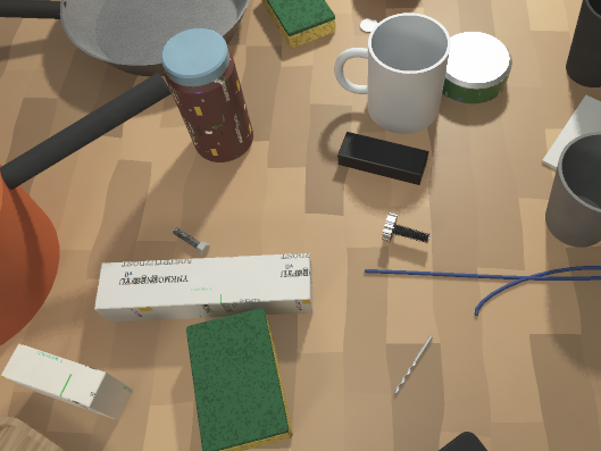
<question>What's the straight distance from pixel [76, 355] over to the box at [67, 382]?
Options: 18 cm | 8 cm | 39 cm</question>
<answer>8 cm</answer>
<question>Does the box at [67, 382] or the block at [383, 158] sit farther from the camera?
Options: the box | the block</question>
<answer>the block</answer>
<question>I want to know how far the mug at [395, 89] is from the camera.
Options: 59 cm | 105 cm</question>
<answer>59 cm</answer>
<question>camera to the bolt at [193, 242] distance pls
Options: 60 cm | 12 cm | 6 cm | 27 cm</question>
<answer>60 cm</answer>
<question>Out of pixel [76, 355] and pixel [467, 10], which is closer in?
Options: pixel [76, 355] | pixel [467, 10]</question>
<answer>pixel [76, 355]</answer>
